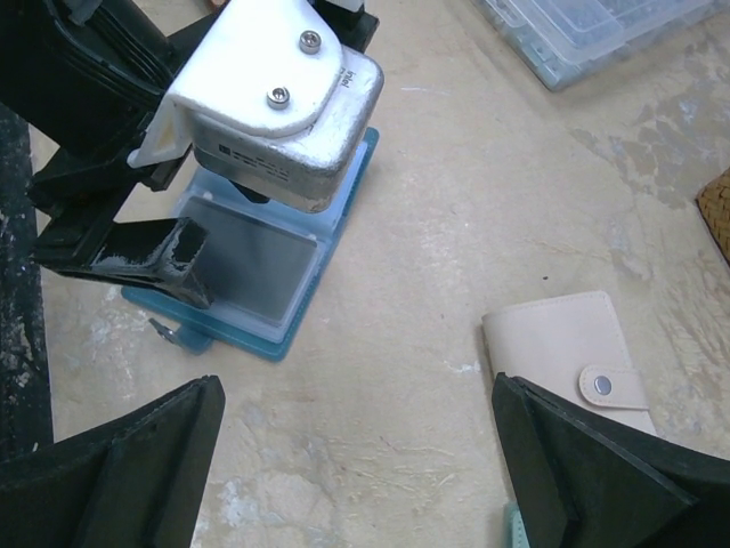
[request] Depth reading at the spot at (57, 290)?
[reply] 29.2 cm or so.
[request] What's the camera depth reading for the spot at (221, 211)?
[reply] I'd say 30.2 cm.
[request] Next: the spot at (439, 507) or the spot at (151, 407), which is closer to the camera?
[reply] The spot at (151, 407) is closer to the camera.
